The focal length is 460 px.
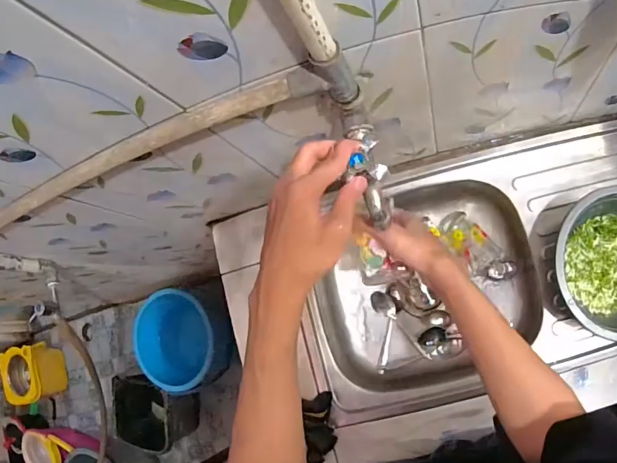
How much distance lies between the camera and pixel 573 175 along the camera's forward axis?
70.1 cm

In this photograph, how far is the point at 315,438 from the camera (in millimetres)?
735

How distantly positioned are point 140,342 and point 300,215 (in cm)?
115.8

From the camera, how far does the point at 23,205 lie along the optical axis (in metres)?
0.507

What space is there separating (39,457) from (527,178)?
2069 millimetres

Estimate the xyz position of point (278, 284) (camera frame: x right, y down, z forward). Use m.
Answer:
(-0.025, 0.044, 0.379)

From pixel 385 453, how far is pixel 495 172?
1.678ft

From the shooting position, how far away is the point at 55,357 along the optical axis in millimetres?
1715

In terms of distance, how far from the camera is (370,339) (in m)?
0.838

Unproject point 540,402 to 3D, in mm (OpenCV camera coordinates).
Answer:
(211, 155, 358)

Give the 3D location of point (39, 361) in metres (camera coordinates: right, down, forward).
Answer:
(-1.147, 0.496, 1.614)

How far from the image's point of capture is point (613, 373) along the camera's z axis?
60.7cm

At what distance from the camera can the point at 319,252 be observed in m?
0.390

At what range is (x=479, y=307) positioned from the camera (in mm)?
440

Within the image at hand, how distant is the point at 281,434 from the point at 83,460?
4.577 ft

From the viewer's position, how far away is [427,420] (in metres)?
0.694

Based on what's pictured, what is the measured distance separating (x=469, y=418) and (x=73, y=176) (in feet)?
2.306
